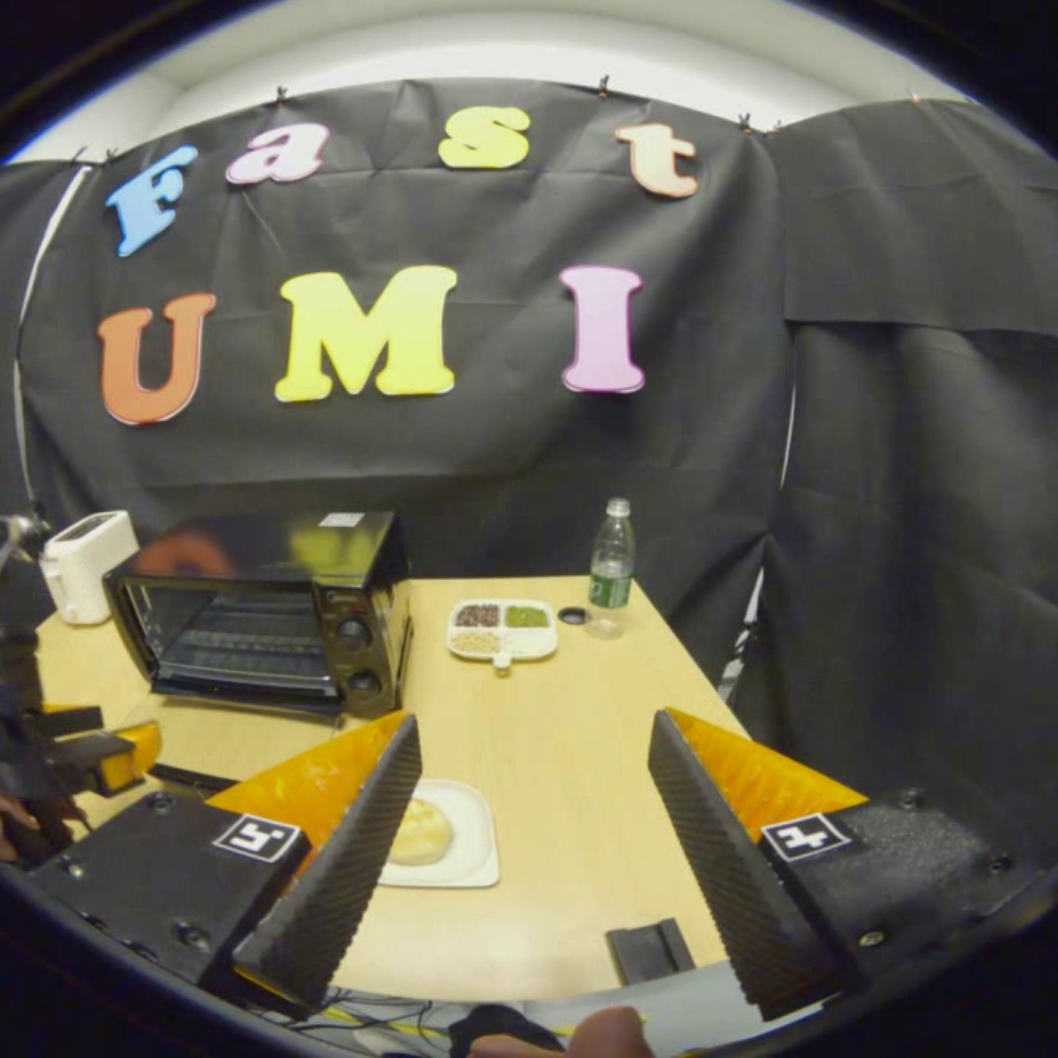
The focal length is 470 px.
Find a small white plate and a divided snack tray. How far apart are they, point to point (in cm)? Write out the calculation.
Small white plate: at (465, 868), depth ≈ 29.9 cm
Divided snack tray: at (492, 629), depth ≈ 64.7 cm
Difference in the image plane ≈ 16.8 cm
Depth difference = 64.7 - 29.9 = 34.8 cm
Total distance = √(difference in the image plane² + depth difference²) = √(16.8² + 34.8²) = 38.6 cm
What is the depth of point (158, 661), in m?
0.437
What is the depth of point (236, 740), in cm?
41.5
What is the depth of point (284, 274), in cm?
72.0
